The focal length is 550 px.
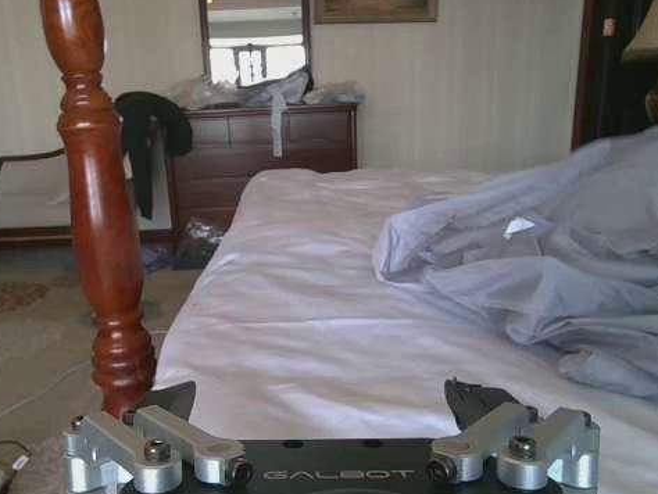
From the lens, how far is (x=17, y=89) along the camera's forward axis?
3.563 metres

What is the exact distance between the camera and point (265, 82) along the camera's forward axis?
3.326 meters

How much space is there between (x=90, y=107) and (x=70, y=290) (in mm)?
2297

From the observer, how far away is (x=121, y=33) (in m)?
3.534

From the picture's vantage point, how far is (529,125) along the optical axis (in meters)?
3.938

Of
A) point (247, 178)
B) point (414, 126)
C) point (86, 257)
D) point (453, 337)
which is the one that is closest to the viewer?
point (453, 337)

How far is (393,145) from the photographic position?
3885 mm

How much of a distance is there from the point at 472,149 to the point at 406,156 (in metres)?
0.473

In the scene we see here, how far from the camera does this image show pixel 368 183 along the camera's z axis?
1.585m

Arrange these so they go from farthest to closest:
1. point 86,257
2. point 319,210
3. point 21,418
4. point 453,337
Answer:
point 21,418
point 319,210
point 86,257
point 453,337

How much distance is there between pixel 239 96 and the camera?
332.6 centimetres

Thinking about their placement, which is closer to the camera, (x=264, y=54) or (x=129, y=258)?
(x=129, y=258)

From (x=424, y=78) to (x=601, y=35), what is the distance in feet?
3.792

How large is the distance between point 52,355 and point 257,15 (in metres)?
2.549

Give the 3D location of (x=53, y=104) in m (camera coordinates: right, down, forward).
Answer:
(-1.869, -0.967, 3.610)

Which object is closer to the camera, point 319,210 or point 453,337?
point 453,337

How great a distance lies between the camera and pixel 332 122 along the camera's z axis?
10.885 feet

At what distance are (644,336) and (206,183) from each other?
311.9 centimetres

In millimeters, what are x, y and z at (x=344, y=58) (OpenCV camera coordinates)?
(102, -1259, 3721)

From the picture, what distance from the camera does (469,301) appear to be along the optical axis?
0.528 m

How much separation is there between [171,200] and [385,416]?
3.159 m

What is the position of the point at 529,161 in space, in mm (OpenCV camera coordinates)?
(1422, -605, 4009)

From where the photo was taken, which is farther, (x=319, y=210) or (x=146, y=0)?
(x=146, y=0)
